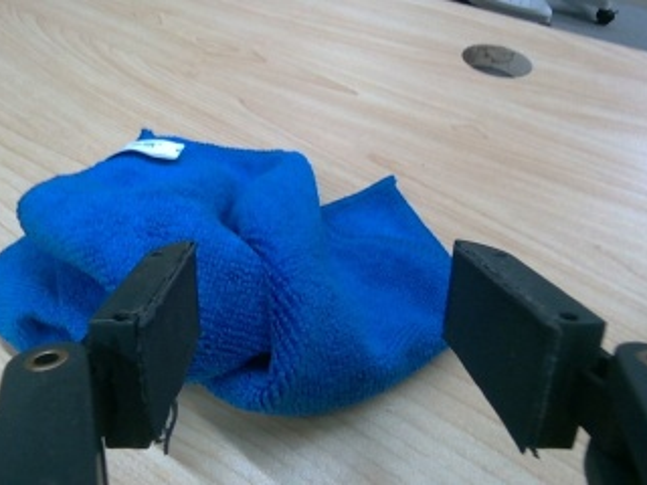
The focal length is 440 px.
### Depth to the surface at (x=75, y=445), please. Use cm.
Roughly 4.7 centimetres from the viewpoint.

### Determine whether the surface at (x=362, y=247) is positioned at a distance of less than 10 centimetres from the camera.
Nope

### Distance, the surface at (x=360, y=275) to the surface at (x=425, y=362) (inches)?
Close to 1.7 inches.

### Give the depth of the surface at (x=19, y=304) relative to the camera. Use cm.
Looks like 14.8 centimetres.

